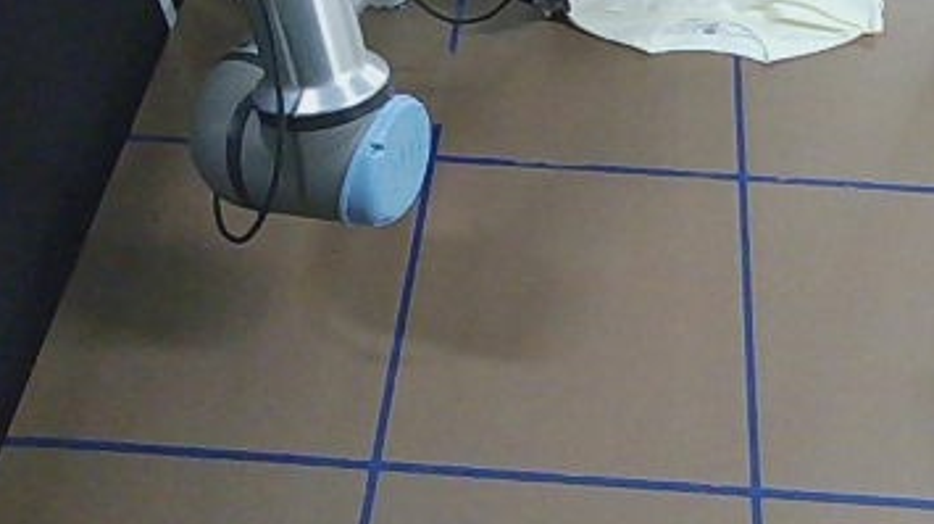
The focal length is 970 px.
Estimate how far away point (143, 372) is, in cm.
107.8
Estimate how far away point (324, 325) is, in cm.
111.3
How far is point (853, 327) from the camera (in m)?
1.115
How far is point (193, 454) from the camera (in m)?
1.024
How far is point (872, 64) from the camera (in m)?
1.349
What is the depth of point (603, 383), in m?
1.069
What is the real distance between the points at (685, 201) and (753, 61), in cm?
25.9
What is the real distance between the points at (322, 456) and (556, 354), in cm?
27.3
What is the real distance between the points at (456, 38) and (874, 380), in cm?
71.7
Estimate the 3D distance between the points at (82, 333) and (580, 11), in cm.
76.7
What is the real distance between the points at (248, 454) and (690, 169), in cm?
62.0
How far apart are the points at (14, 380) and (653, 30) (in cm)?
91.3
